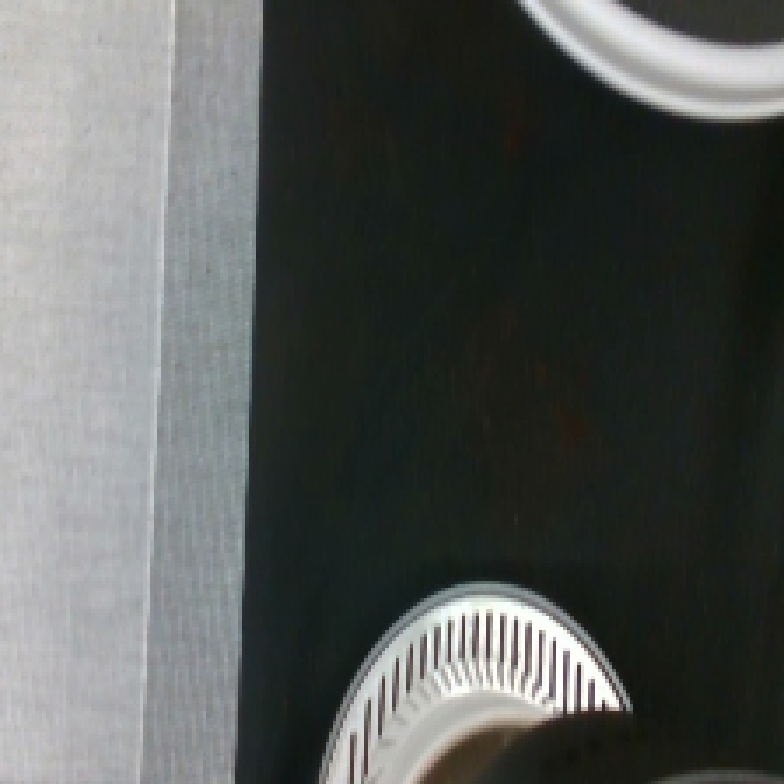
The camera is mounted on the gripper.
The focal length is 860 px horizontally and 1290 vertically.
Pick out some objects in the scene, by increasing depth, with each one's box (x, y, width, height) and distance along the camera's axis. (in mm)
1. white slotted round rim: [318, 584, 312, 200], 373 mm
2. white slotted round rim: [518, 0, 266, 119], 403 mm
3. white cloth: [0, 0, 262, 784], 408 mm

